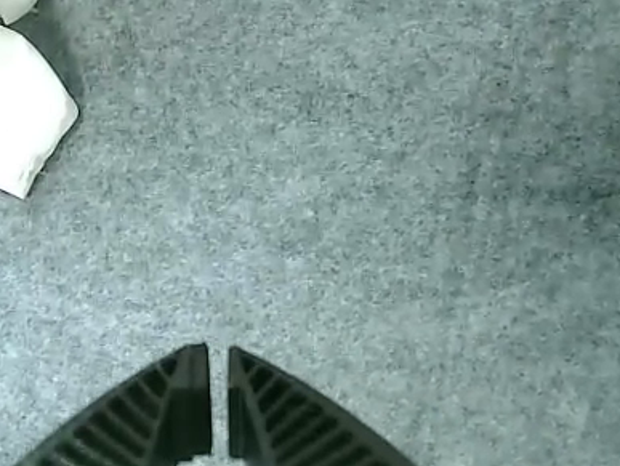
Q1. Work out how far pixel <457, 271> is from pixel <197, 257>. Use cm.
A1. 10.1

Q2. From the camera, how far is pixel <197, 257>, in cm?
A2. 29.1

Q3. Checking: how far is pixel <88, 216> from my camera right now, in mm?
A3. 301

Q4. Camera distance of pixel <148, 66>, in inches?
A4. 11.8

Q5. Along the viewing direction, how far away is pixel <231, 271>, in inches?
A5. 11.3

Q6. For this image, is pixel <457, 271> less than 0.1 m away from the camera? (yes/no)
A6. No.

